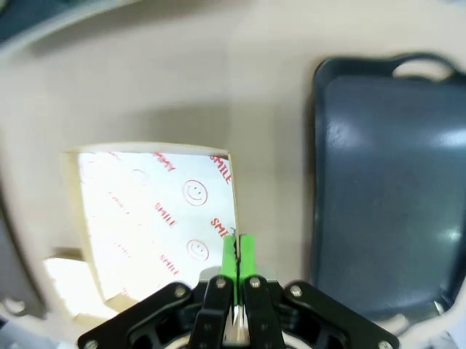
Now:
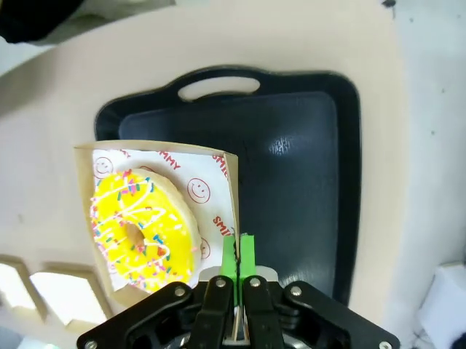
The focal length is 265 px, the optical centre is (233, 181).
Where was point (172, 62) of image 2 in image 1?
[378, 37]
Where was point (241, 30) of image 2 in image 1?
[426, 27]
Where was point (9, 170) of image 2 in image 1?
[120, 130]
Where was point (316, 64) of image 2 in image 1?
out of view
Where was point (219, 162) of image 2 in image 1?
moved
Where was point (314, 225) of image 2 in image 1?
[460, 199]
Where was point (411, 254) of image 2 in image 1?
hidden
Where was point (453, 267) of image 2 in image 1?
out of view
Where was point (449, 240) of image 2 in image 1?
out of view
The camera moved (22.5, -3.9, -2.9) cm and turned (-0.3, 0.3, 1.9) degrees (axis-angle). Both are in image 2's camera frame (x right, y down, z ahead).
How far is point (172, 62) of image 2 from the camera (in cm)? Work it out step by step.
In image 1: (378, 37)
Lens distortion: too large to triangulate
Estimated depth ≈ 26.6 cm
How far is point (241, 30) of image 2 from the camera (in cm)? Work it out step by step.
In image 1: (426, 27)
Lens distortion: too large to triangulate
Estimated depth ≈ 25.3 cm
